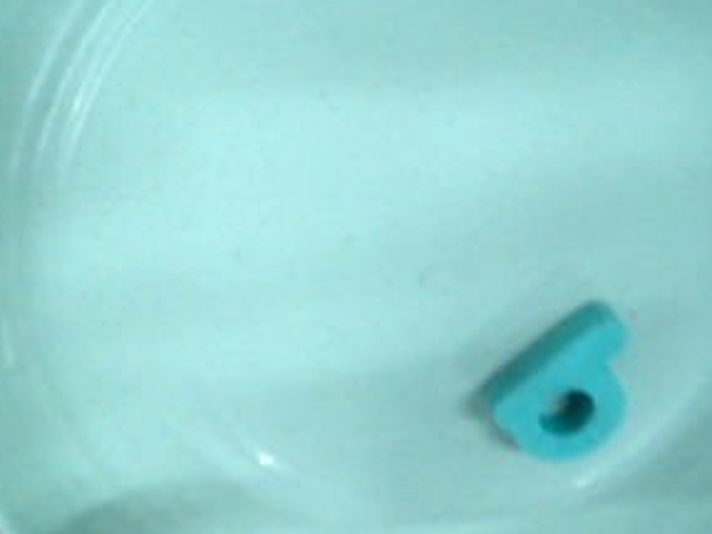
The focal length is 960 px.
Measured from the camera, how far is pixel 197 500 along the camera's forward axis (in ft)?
0.67

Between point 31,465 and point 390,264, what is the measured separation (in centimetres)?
7.9

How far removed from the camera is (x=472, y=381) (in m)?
0.20

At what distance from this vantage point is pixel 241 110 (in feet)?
0.56

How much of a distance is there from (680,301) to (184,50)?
0.355ft

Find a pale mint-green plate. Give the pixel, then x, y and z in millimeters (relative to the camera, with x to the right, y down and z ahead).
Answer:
(169, 83), at (-32, -32, 169)

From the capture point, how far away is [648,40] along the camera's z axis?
17.2 centimetres

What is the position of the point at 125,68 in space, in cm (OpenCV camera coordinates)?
(-4.0, -3.4, 16.6)

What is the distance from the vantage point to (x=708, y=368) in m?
0.20

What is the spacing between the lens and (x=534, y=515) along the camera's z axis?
0.21 meters

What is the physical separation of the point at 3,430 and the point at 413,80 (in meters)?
0.10

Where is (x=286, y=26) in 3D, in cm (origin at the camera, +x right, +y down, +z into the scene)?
(-1.2, -4.1, 16.6)

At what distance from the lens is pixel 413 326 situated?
0.19m

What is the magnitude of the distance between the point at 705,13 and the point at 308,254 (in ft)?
0.27

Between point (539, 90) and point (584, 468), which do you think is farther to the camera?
point (584, 468)

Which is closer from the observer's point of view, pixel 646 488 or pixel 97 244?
pixel 97 244

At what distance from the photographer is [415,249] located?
0.610 feet
